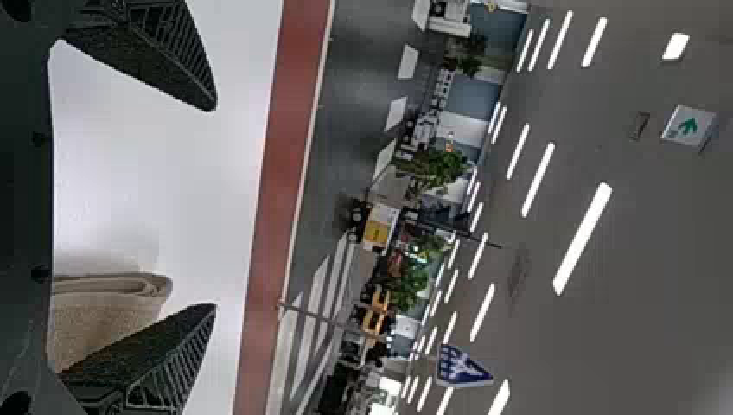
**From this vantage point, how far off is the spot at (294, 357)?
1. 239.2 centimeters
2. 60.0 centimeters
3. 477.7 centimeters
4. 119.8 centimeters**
3

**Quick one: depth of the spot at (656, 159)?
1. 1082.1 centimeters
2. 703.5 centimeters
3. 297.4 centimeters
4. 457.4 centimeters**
3

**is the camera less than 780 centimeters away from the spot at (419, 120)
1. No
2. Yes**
1

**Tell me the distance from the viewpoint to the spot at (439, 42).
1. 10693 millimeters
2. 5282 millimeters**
1

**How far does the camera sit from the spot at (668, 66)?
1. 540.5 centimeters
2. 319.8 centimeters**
2

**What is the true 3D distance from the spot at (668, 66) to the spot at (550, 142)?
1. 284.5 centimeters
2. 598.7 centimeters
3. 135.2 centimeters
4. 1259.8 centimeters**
1

